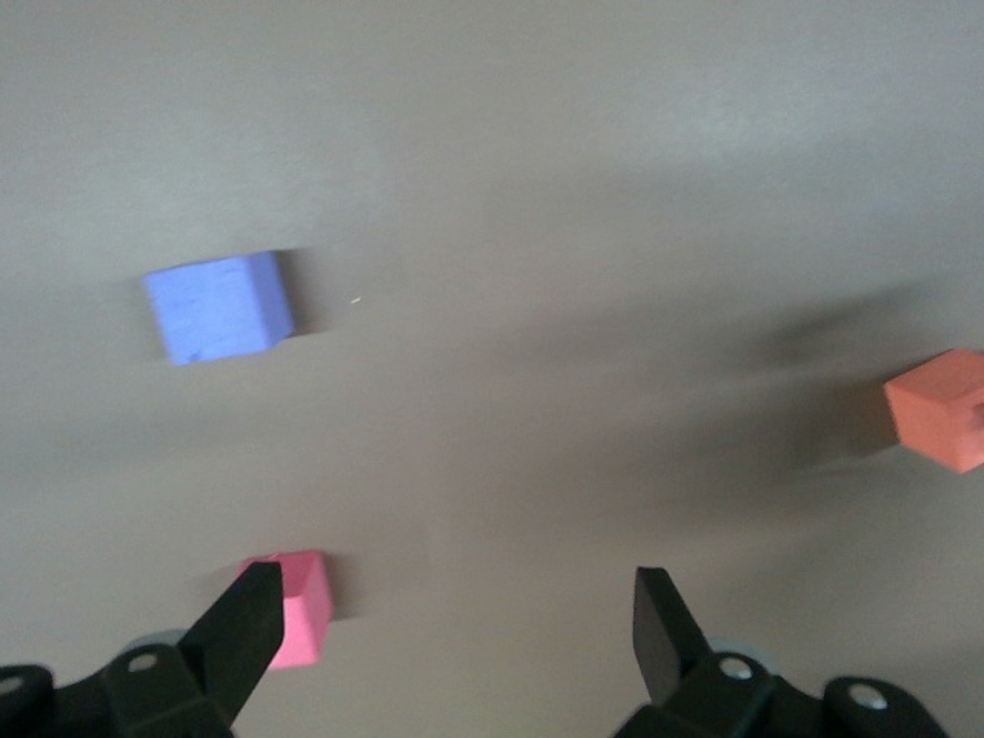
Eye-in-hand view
Query: Could you tell me how far to the left or right the block at (220,308) is from the fingers, in centimetres? Answer in JSON. Use signs: + is right.
Result: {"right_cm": -15.9}
Query: Required end-effector translation to the small matte orange foam cube at (938,398), in centimetres? Answer in JSON. Count right and up and forward as positive.
Result: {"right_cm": 33.0, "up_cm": 2.2, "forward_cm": 26.7}
Query: Determine the axial distance between the fingertips and the block at (220,308). I need it in centimetres. Answer in JSON.
Result: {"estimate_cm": 20.6}
Query: Vertical offset of the block at (220,308) w.r.t. gripper axis, end-effector frame. I need it in centimetres. Answer in JSON. Positive means up.
Result: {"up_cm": 8.6}
